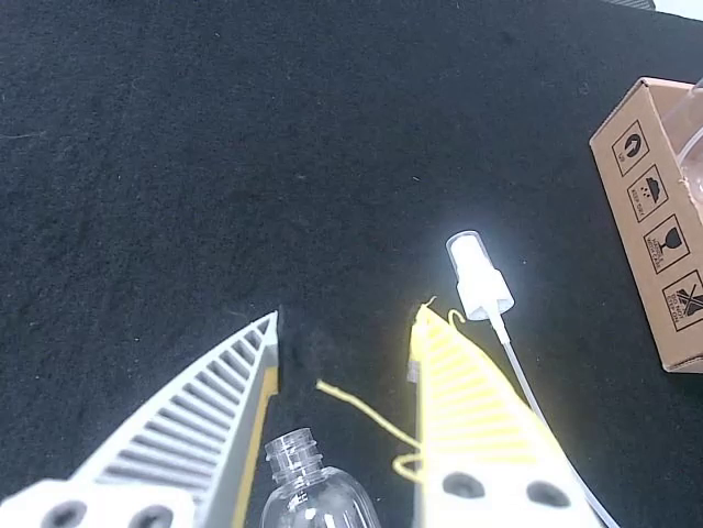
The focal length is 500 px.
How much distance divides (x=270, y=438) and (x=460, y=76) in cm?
26.1

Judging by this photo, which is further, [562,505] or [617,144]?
[617,144]

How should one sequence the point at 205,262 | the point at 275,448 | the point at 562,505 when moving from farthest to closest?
the point at 205,262, the point at 275,448, the point at 562,505

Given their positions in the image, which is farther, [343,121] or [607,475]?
[343,121]

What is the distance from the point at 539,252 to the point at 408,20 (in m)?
0.20

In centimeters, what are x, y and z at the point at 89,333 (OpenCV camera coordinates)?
(-10.8, 3.3, 21.7)

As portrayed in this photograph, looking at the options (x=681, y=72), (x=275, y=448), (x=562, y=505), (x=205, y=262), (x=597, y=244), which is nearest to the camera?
(x=562, y=505)

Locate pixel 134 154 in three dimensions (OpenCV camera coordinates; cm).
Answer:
(-10.8, -5.4, 26.6)

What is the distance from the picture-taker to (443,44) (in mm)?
351

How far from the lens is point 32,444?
0.19 metres

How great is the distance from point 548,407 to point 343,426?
97mm

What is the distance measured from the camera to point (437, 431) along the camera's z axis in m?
0.09

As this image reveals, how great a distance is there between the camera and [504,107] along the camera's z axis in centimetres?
32.9

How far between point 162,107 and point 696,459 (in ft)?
1.07

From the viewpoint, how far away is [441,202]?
282 millimetres

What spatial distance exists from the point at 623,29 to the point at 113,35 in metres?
0.38

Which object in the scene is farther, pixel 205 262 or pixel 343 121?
pixel 343 121

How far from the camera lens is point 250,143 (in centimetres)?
28.2

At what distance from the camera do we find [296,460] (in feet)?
0.61

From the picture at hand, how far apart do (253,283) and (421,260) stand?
0.289ft

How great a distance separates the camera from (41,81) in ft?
0.92

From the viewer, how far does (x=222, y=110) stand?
29.0 centimetres

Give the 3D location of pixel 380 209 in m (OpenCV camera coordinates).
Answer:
(0.023, -0.026, 0.273)
